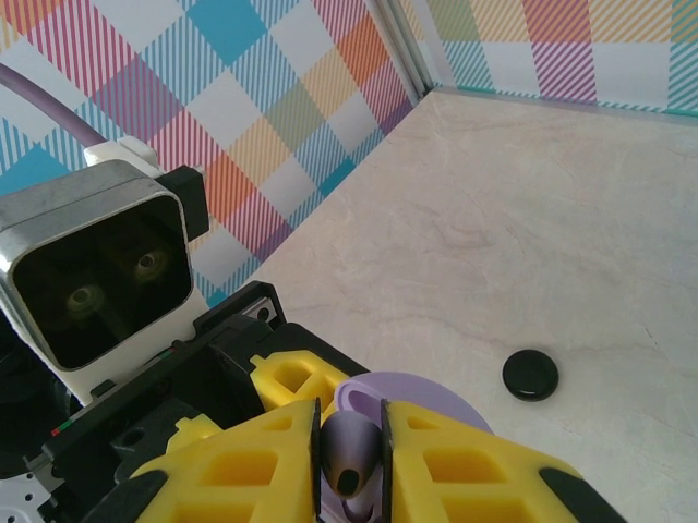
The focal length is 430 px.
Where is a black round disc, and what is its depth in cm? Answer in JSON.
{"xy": [529, 373], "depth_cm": 39.5}
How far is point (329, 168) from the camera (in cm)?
81.5
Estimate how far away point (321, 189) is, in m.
0.822
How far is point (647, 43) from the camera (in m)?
0.487
